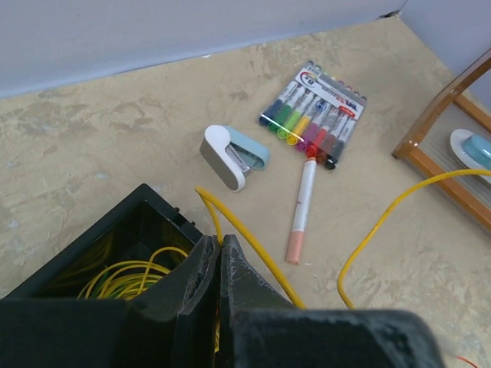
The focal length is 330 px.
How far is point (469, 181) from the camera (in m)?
0.415
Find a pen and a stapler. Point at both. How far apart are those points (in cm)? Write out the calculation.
Pen: pixel (294, 245), depth ≈ 30.6 cm
Stapler: pixel (234, 153), depth ≈ 32.1 cm
Gap across the image ≈ 10.4 cm
Depth gap = 32.1 − 30.6 = 1.5 cm
Distance = √(gap across the image² + depth gap²) = √(10.4² + 1.5²) = 10.5 cm
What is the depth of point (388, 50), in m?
0.528
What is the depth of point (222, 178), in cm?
32.4
